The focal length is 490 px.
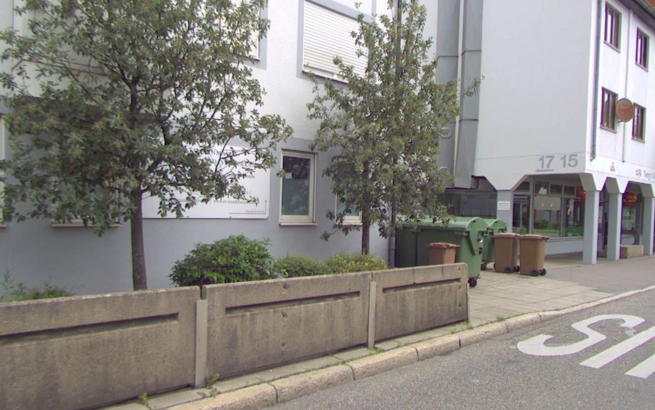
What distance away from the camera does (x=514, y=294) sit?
9.73 m

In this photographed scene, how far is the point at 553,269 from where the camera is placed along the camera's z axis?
14.7 meters

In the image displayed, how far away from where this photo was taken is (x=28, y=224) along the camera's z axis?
6.18m

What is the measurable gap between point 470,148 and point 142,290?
14901mm

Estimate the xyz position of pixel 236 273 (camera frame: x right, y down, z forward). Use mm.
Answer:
(-1147, 836, 6148)

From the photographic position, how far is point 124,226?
6.76 metres

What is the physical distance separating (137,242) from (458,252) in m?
6.53

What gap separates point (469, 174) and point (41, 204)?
16.4 meters

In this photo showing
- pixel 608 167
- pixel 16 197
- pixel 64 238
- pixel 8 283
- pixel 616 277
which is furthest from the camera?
pixel 608 167

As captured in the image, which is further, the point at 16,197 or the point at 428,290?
the point at 428,290

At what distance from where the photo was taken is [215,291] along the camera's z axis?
6217mm

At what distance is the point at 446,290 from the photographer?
6500 mm

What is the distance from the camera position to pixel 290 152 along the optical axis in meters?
9.49

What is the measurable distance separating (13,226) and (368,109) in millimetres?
5930

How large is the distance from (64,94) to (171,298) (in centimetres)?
349

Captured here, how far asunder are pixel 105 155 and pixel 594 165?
52.6 ft

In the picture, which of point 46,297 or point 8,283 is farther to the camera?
point 8,283

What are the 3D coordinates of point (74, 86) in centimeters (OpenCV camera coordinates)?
(-312, -140, 590)

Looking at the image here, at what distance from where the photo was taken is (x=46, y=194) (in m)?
5.56

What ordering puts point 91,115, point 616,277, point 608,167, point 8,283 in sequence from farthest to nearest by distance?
1. point 608,167
2. point 616,277
3. point 8,283
4. point 91,115

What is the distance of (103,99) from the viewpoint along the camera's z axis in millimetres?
5150

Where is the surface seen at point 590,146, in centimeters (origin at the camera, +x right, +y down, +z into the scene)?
(841, -180, 1667)
